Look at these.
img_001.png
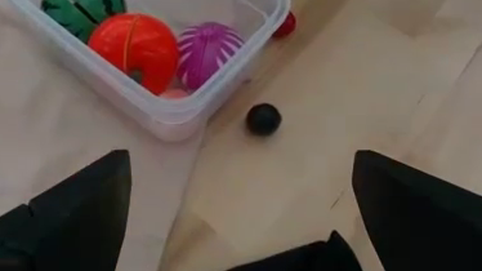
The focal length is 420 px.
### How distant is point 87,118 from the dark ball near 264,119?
Approx. 12.9 cm

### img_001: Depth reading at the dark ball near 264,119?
Approx. 30.4 cm

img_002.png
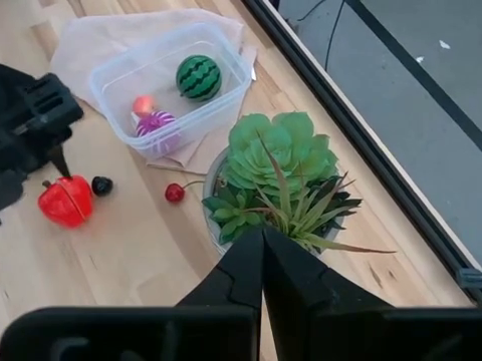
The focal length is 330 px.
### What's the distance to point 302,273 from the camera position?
Approx. 7.3 cm

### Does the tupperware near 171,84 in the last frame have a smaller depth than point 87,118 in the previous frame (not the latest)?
No

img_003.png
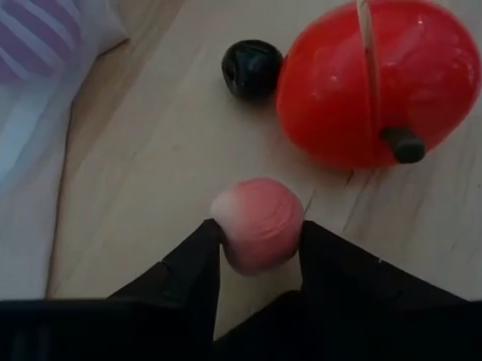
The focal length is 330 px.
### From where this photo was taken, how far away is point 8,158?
Approx. 13.2 cm

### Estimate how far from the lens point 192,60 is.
Approx. 14.7 cm

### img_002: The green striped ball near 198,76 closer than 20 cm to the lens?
No

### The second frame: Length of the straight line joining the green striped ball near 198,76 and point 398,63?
Approx. 143.4 cm

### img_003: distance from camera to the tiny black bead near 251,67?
Approx. 12.5 cm

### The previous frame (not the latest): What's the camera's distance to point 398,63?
Approx. 154.0 cm

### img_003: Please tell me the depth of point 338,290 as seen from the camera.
Approx. 7.6 cm

